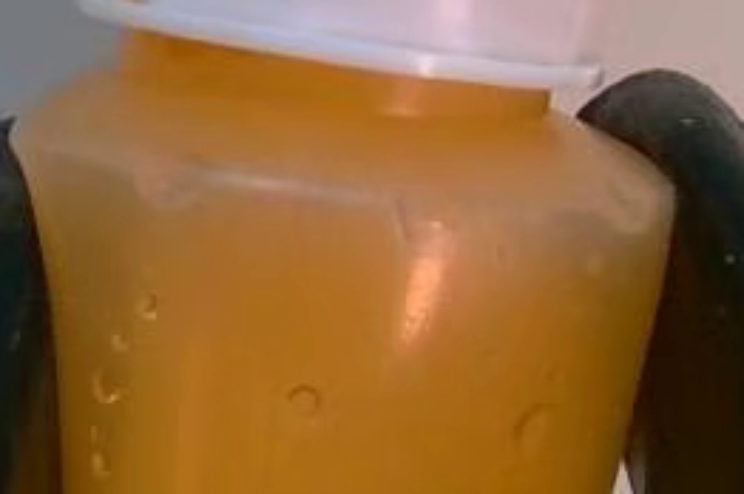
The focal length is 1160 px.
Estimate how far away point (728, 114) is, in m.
0.085
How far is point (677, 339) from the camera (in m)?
0.076
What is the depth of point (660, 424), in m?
0.079
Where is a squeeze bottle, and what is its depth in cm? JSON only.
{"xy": [356, 279], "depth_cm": 6.2}
